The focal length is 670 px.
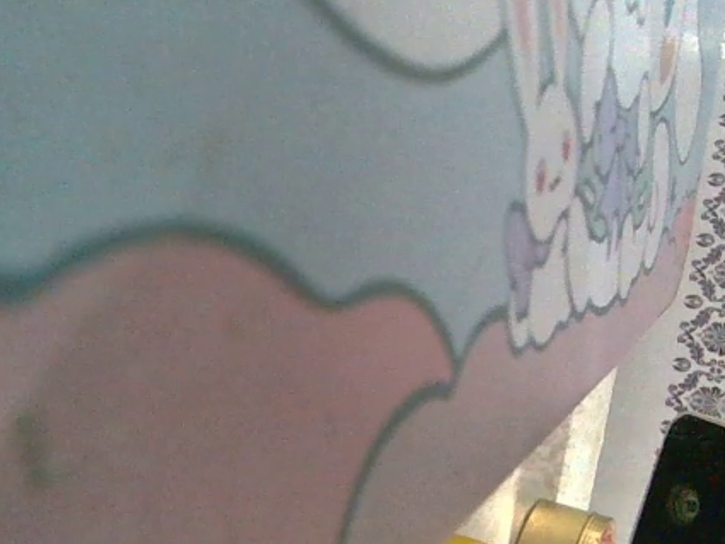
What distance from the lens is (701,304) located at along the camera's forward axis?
62.5 cm

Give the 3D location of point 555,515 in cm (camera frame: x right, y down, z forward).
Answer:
(10.8, 13.6, 36.9)

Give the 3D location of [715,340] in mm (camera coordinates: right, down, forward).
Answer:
(319, 62, 611)

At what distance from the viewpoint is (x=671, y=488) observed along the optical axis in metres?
0.154

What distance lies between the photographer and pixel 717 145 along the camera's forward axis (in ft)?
2.160

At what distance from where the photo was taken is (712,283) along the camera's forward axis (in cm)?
62.6

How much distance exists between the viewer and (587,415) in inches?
19.16

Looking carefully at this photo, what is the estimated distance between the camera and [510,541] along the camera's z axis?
35.0 centimetres

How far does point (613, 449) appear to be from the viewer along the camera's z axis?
0.621 meters

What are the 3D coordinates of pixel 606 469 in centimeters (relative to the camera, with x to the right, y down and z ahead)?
(22.7, 18.4, 61.8)

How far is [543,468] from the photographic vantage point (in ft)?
1.283

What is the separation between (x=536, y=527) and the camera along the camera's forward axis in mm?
362
